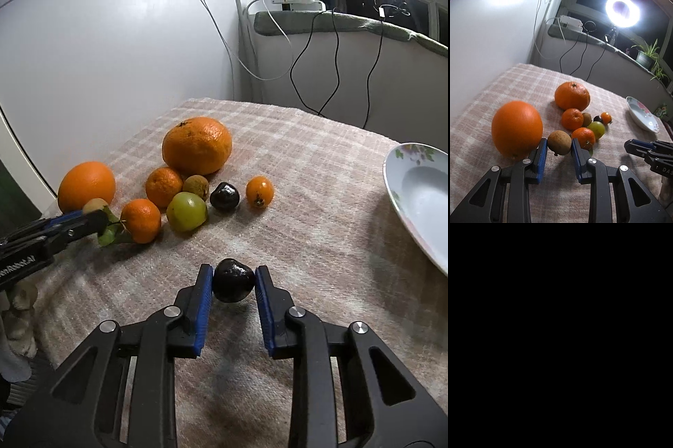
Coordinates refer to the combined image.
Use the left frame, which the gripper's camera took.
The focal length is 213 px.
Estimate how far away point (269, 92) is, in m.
0.55
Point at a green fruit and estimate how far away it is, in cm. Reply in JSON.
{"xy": [186, 211], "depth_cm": 15.8}
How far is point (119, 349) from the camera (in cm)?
5.9
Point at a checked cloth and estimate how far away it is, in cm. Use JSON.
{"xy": [315, 241], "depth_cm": 14.9}
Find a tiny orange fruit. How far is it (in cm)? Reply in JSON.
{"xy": [259, 191], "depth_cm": 16.6}
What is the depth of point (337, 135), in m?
0.23
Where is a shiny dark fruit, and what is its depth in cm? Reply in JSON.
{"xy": [233, 284], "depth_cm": 11.1}
